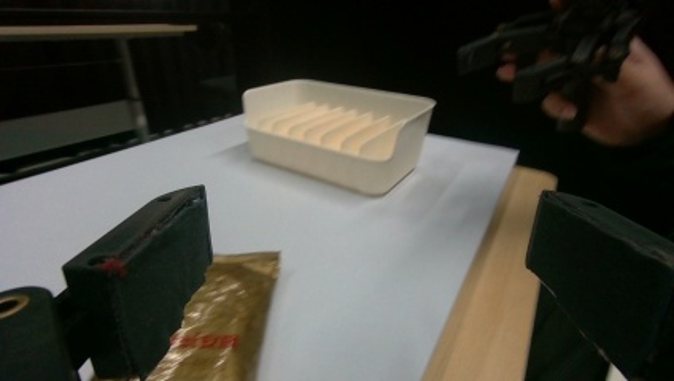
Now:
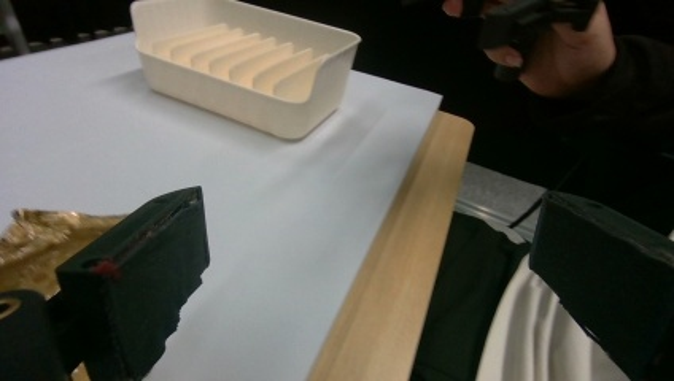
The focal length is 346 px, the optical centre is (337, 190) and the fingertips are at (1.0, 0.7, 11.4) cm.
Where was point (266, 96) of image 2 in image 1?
[352, 156]
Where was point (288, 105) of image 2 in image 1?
[372, 163]
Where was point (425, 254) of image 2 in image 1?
[517, 301]
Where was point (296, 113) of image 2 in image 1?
[380, 170]
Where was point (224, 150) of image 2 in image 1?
[315, 204]
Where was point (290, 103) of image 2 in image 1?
[374, 162]
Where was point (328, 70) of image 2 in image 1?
[407, 132]
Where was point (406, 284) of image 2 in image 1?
[500, 330]
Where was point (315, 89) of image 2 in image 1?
[396, 148]
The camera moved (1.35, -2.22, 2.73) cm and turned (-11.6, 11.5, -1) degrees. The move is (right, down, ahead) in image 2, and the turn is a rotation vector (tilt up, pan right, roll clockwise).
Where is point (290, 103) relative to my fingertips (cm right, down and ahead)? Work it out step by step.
In image 1: (374, 162)
Lens distortion: small, but the point shifts too little to triangulate reliably
Estimated depth ≈ 33.8 cm
Right of the camera = (x − centre x) × depth ÷ focal length = (290 − 337) × 33.8 ÷ 346 = -4.6 cm
Down from the camera = (y − centre y) × depth ÷ focal length = (103 − 190) × 33.8 ÷ 346 = -8.5 cm
From the fingertips = (right, down, depth) − fingertips = (-4.6, -8.5, 33.8) − (1.0, 0.7, 11.4) = (-5.6, -9.2, 22.4) cm
Is that point where the fingertips would close? no
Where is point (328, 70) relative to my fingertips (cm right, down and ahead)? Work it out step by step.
In image 1: (407, 132)
Lens distortion: small, but the point shifts too little to triangulate reliably
Estimated depth ≈ 34.9 cm
Right of the camera = (x − centre x) × depth ÷ focal length = (328 − 337) × 34.9 ÷ 346 = -0.9 cm
Down from the camera = (y − centre y) × depth ÷ focal length = (70 − 190) × 34.9 ÷ 346 = -12.1 cm
From the fingertips = (right, down, depth) − fingertips = (-0.9, -12.1, 34.9) − (1.0, 0.7, 11.4) = (-1.9, -12.8, 23.5) cm
Is that point where the fingertips would close? no
